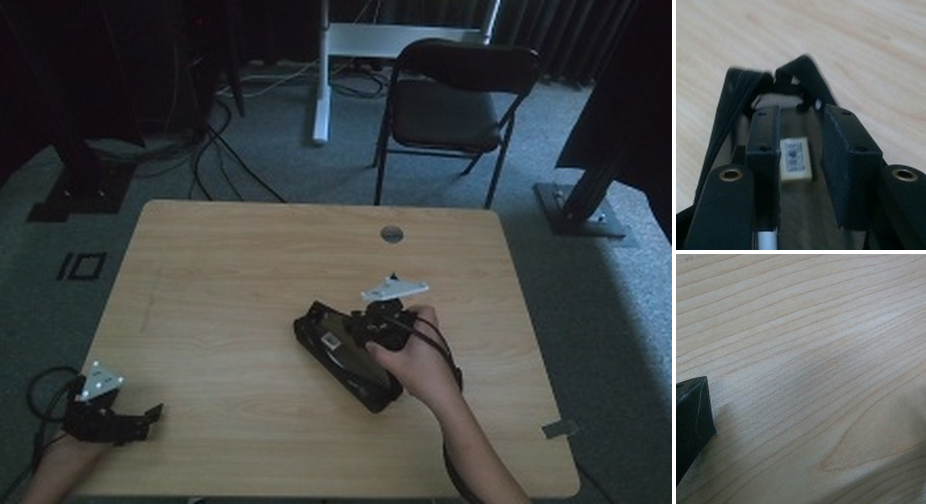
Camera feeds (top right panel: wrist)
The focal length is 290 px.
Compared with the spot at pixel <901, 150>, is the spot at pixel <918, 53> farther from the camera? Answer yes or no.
Yes
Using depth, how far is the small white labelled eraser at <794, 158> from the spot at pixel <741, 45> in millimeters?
About 141 millimetres
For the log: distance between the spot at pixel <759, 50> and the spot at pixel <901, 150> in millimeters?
About 163 millimetres
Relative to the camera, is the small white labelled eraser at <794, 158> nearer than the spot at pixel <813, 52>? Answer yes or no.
Yes
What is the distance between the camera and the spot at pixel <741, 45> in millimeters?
About 290 millimetres
